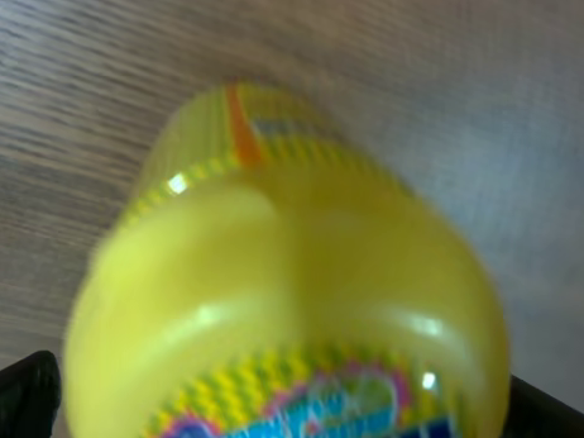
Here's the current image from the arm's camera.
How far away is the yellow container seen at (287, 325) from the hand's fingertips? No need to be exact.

3 cm

